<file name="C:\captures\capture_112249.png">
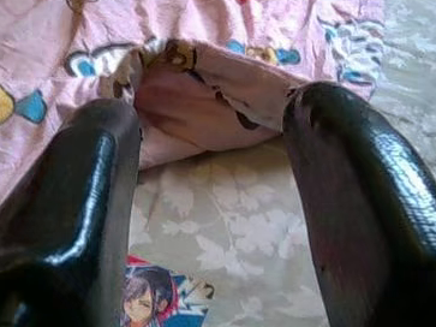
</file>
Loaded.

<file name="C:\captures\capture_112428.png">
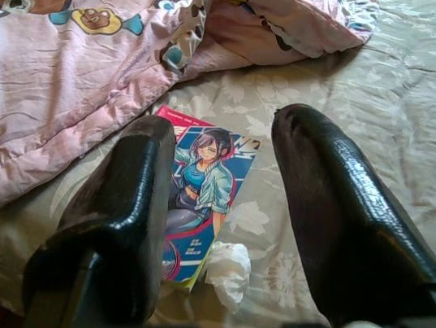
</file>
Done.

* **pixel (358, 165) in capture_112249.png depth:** 68mm.
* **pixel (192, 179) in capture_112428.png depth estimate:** 389mm.
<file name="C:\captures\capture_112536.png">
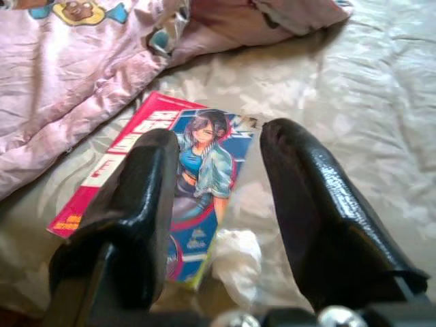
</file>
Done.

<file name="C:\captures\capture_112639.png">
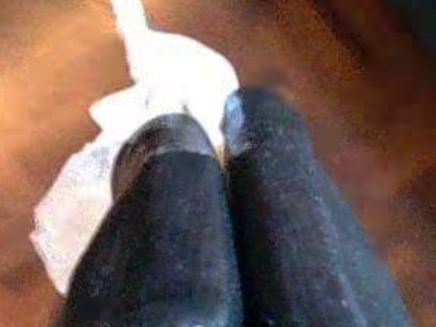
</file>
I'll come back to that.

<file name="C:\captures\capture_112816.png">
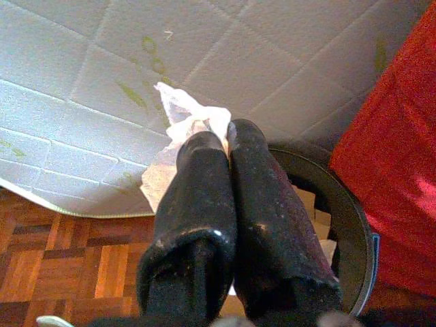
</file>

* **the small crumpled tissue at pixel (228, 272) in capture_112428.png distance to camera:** 326mm.
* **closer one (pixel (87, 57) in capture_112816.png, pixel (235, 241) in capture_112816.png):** Pixel (235, 241) in capture_112816.png.
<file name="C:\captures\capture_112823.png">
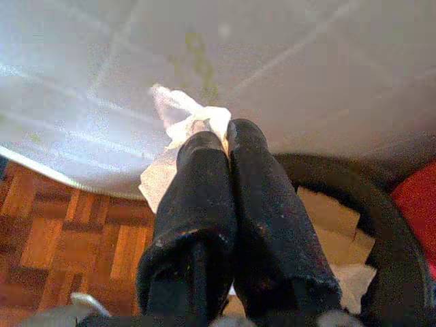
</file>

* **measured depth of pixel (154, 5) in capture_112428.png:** 606mm.
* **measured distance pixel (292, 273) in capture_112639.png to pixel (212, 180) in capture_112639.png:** 14mm.
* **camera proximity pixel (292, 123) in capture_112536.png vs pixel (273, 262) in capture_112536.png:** Pixel (292, 123) in capture_112536.png.
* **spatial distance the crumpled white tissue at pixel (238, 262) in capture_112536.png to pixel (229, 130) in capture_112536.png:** 147mm.
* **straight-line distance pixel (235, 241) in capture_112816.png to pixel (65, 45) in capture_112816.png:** 284mm.
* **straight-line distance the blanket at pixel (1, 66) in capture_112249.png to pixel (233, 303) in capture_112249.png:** 413mm.
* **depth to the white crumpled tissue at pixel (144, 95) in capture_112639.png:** 112mm.
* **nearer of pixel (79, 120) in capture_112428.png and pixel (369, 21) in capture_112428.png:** Pixel (79, 120) in capture_112428.png.
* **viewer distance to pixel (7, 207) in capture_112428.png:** 362mm.
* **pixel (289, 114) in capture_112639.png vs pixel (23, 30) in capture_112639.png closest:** Pixel (289, 114) in capture_112639.png.
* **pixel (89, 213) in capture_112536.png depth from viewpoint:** 69mm.
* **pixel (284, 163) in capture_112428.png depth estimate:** 92mm.
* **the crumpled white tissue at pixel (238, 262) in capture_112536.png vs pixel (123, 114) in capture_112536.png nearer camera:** The crumpled white tissue at pixel (238, 262) in capture_112536.png.
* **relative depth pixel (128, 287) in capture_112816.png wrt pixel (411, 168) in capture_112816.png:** 426mm.
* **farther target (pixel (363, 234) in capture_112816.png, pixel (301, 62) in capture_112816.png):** Pixel (363, 234) in capture_112816.png.
